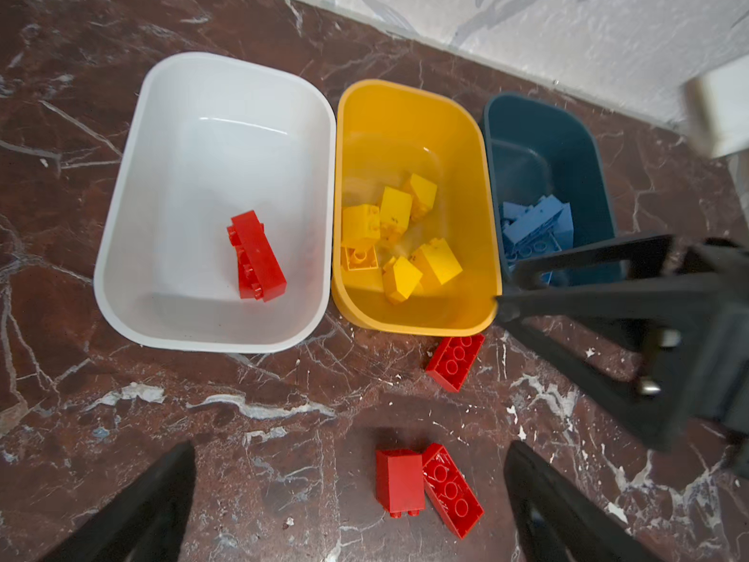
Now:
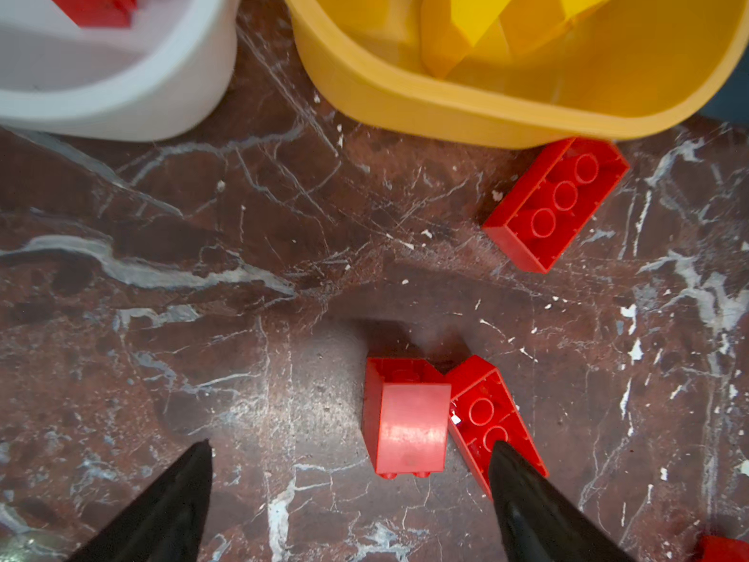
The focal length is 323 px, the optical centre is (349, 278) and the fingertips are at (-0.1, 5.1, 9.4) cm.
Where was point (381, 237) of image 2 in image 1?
[376, 380]
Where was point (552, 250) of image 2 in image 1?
[459, 380]
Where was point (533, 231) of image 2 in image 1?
[448, 371]
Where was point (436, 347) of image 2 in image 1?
[412, 441]
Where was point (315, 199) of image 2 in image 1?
[342, 364]
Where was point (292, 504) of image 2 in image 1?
[339, 557]
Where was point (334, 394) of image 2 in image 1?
[359, 476]
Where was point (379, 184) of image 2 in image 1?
[372, 354]
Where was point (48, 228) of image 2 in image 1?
[215, 391]
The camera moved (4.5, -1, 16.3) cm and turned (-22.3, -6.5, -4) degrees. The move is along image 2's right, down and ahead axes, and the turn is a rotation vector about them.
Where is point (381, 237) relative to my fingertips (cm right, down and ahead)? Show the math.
Same point in image 1: (376, 380)
Lens distortion: small
With the camera's turn undone = (376, 380) rotated by (22.3, 6.5, 4) degrees = (409, 254)
Disparity in x = 409 - 381 = 28 px
Pixels from centre = 409 - 349 = 60 px
Depth = (focal length * move right - pixels from centre * move ahead) / disparity = (323 * 4.5 - 60 * 16.3) / 28 = (1453.5 - 978) / 28 = 475.5 / 28 = 17.0 cm
Right of the camera = (x - centre x) * depth / focal length = (381 - 349) * 17.0 / 323 = 1.7 cm
Down from the camera = (y - centre y) * depth / focal length = (237 - 278) * 17.0 / 323 = -2.2 cm
Offset = (right, down, depth) - fingertips = (1.7, -2.2, 17.0) - (-0.1, 5.1, 9.4) = (1.8, -7.3, 7.6) cm
Would the fingertips close on that exact spot? no
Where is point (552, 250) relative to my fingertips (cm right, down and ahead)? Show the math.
Same point in image 1: (459, 380)
Lens distortion: small
With the camera's turn undone = (459, 380) rotated by (22.3, 6.5, 4) degrees = (492, 261)
Disparity in x = 492 - 552 = -60 px
Pixels from centre = 492 - 349 = 143 px
Depth = (focal length * move right - pixels from centre * move ahead) / disparity = (323 * 4.5 - 143 * 16.3) / (-60) = (1453.5 - 2330.9) / (-60) = -877.4 / (-60) = 14.6 cm
Right of the camera = (x - centre x) * depth / focal length = (552 - 349) * 14.6 / 323 = 9.2 cm
Down from the camera = (y - centre y) * depth / focal length = (250 - 278) * 14.6 / 323 = -1.3 cm
Offset = (right, down, depth) - fingertips = (9.2, -1.3, 14.6) - (-0.1, 5.1, 9.4) = (9.3, -6.4, 5.2) cm
Would the fingertips close on that exact spot? no
